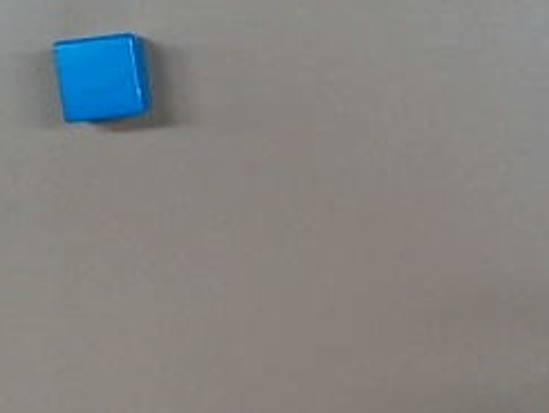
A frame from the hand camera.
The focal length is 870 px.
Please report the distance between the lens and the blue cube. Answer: 53.3cm
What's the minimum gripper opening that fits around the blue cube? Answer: 5.6cm
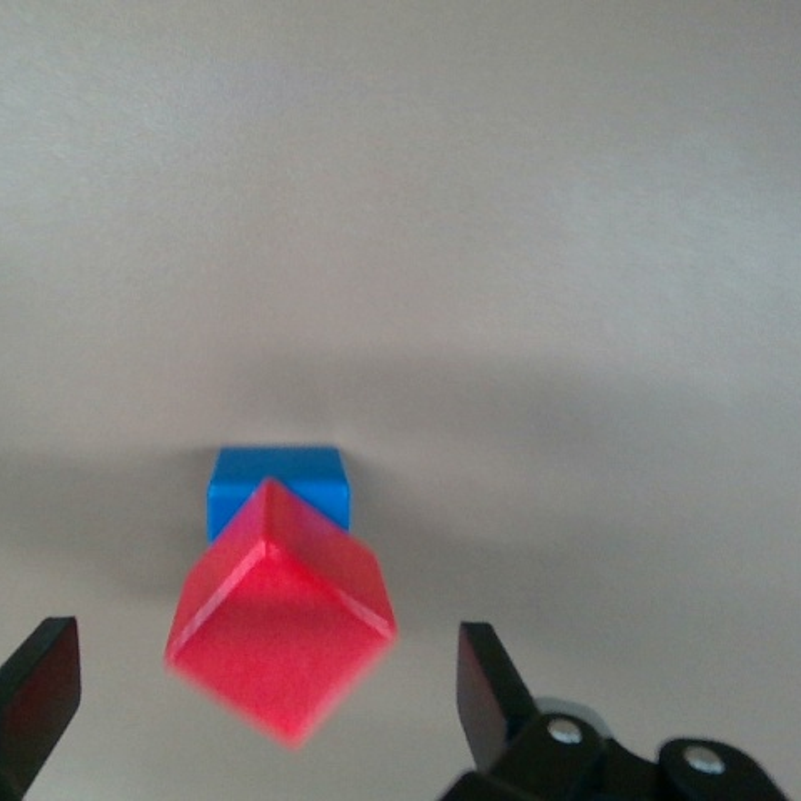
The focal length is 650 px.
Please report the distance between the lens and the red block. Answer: 18.1cm
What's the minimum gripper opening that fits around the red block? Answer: 6.3cm
